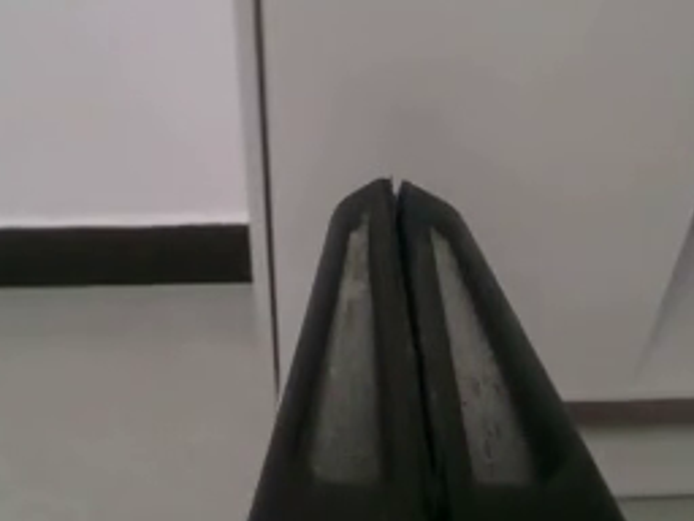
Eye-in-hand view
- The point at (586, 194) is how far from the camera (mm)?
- About 500 millimetres.
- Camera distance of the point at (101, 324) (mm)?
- 835 millimetres, roughly.
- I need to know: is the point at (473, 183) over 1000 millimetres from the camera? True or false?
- False.
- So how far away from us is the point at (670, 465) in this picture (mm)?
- The camera is 737 millimetres from the point at (670, 465).
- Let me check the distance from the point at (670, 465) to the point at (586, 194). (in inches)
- Best guess: 13.4 inches.
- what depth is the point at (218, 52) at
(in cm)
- The depth is 71.3 centimetres.
